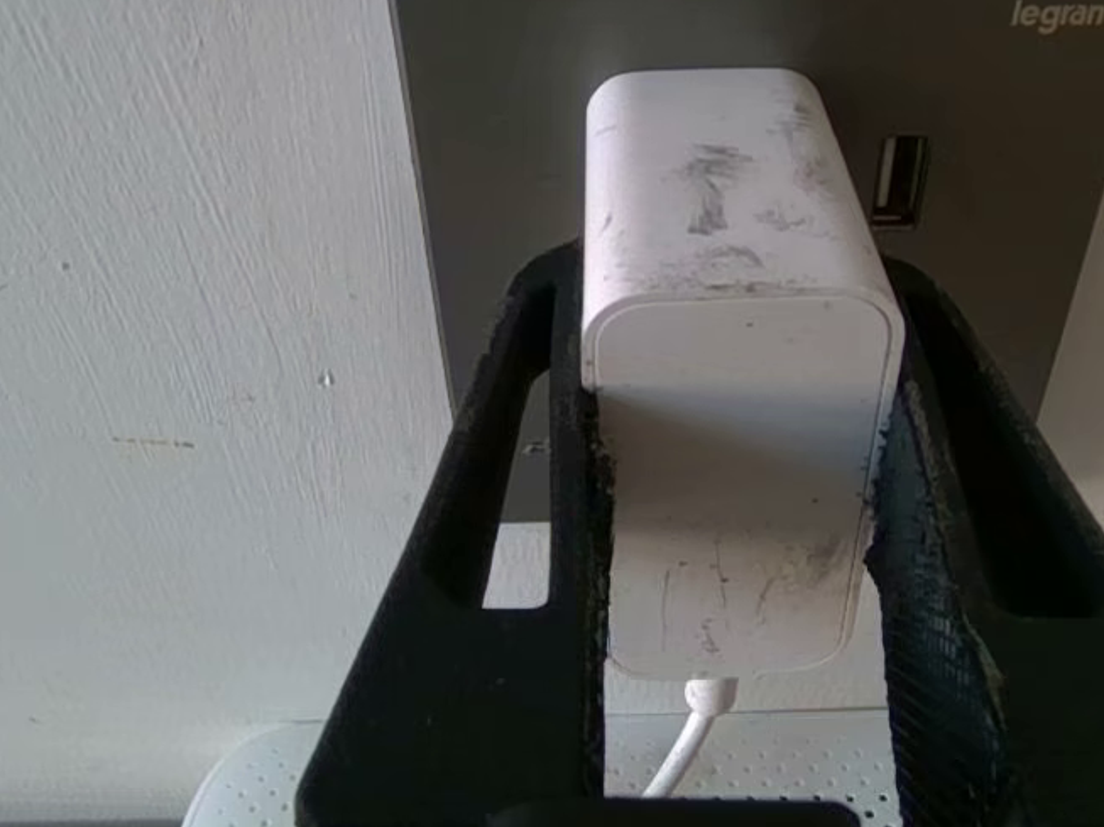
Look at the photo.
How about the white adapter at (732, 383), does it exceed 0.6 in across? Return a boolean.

True

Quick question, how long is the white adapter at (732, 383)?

2.9 in

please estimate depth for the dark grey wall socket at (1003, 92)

5.4 in

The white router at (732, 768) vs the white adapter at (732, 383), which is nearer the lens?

The white adapter

